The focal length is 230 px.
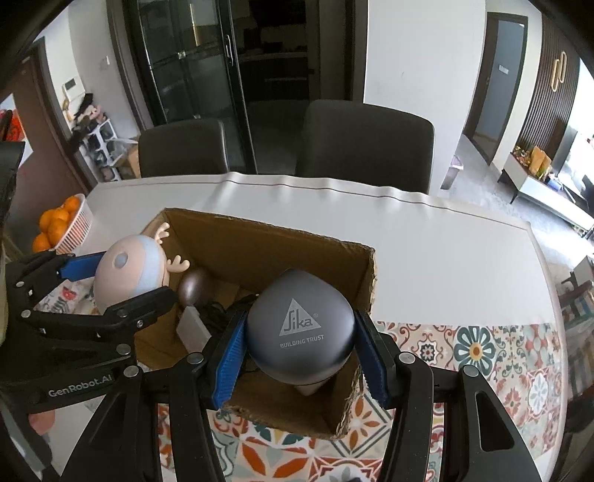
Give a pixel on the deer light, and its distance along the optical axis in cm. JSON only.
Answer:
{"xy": [128, 271], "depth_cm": 11.7}

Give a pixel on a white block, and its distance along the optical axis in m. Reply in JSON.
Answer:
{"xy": [191, 326], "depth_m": 0.243}

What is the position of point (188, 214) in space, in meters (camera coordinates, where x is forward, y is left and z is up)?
(0.215, 0.115, 0.042)

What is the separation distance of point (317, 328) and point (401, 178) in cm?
58.9

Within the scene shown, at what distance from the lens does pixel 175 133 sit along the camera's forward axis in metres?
0.505

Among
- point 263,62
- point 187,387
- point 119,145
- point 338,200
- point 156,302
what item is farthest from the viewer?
point 263,62

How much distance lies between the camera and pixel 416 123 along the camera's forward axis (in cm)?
47.5

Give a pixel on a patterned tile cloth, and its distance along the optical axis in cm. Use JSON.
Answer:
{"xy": [483, 355], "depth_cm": 24.0}

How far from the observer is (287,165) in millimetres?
1715

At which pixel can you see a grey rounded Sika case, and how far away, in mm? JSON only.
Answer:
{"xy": [301, 326], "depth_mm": 96}

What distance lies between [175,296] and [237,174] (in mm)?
423

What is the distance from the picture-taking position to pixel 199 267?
0.297 metres

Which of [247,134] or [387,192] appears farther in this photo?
[247,134]

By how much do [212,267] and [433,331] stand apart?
32.3cm

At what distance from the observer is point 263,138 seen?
2.038 metres

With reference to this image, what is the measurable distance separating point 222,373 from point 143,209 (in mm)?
554

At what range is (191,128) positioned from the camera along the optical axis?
49.2 cm

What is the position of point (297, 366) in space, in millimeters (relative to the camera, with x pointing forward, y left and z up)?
(90, 1, -48)

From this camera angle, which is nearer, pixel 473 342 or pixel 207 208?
pixel 473 342

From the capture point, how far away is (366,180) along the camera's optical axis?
590mm

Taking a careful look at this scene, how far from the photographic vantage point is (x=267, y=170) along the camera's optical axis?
169.2cm
